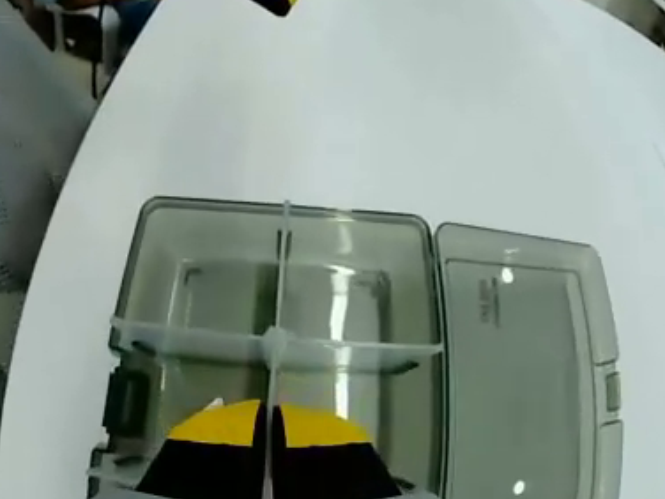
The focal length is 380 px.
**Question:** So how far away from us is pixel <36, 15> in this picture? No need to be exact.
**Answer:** About 0.63 m.

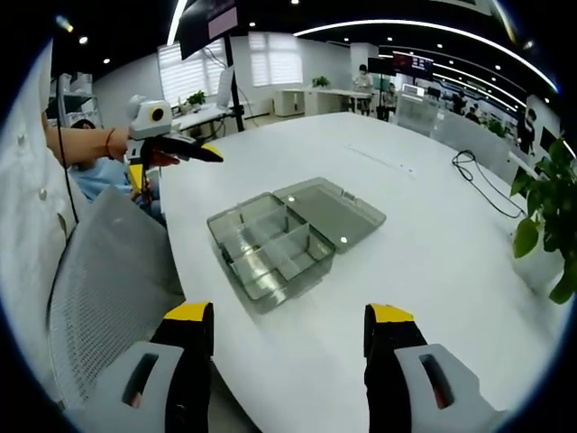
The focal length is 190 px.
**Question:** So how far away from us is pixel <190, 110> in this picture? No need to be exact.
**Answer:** About 2.36 m.

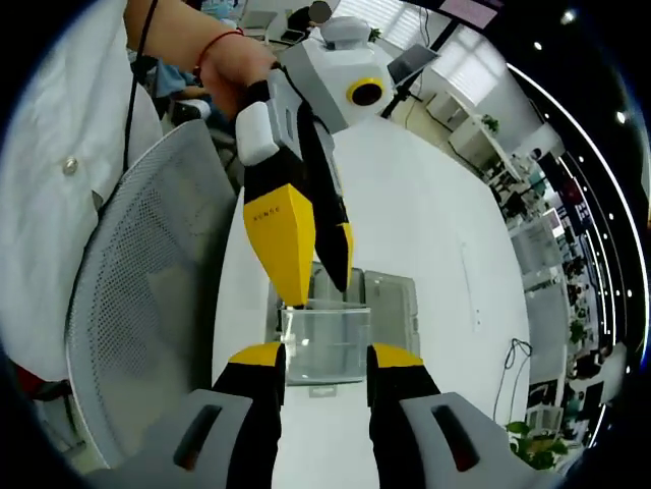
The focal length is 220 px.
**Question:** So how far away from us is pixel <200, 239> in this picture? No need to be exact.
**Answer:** About 0.27 m.

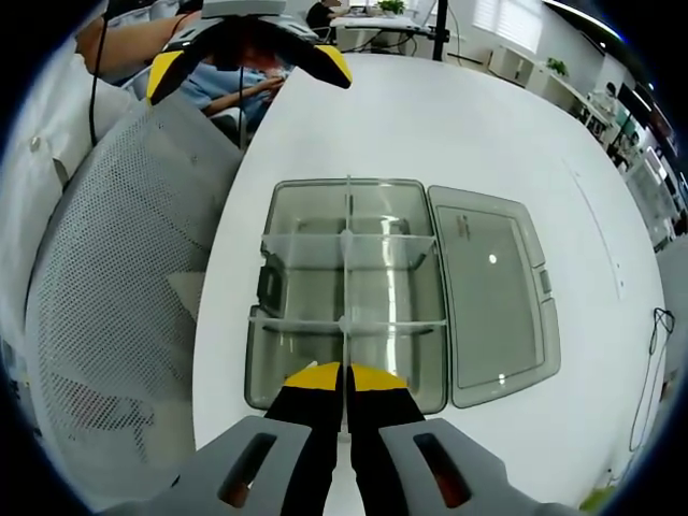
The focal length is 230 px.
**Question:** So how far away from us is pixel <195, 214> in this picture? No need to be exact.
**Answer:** About 0.21 m.

